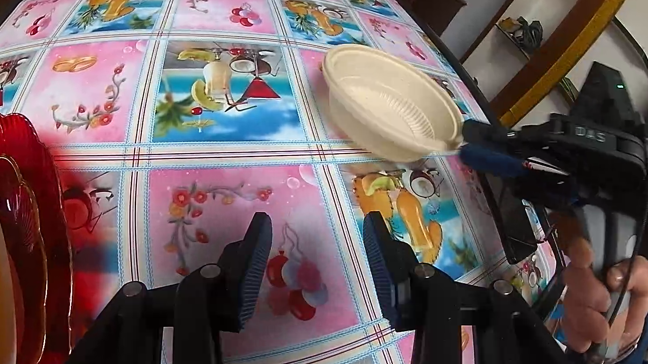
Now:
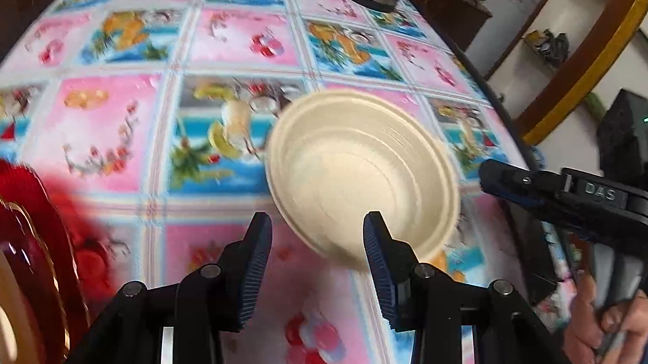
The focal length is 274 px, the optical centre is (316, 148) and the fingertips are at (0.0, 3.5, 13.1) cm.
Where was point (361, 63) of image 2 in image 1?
[334, 34]
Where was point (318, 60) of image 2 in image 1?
[294, 30]
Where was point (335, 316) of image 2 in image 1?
[315, 255]
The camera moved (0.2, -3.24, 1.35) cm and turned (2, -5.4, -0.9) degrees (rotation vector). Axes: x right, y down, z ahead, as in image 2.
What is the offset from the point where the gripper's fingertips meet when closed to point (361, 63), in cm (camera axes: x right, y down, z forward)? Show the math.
Same point in image 1: (334, 34)
Lens distortion: too large to triangulate
Depth: about 34.2 cm
Right of the camera: about 5.9 cm
Down from the camera: about -11.1 cm
Offset = (right, down, depth) - fingertips = (5.9, -11.1, 34.2) - (0.0, 3.5, 13.1) = (5.9, -14.6, 21.1) cm
Between the fingers? no
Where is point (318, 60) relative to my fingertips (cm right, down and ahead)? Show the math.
Same point in image 1: (294, 30)
Lens distortion: too large to triangulate
Depth: about 31.5 cm
Right of the camera: about 0.3 cm
Down from the camera: about -10.5 cm
Offset = (right, down, depth) - fingertips = (0.3, -10.5, 31.5) - (0.0, 3.5, 13.1) = (0.3, -14.0, 18.4) cm
Between the fingers? no
